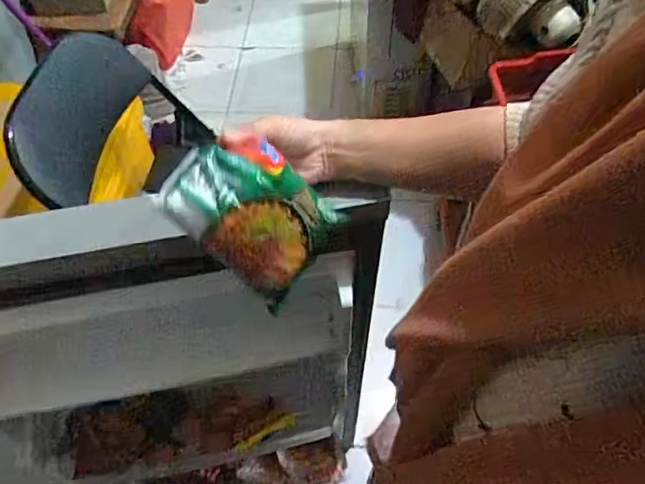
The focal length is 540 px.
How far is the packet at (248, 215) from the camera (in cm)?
41.0
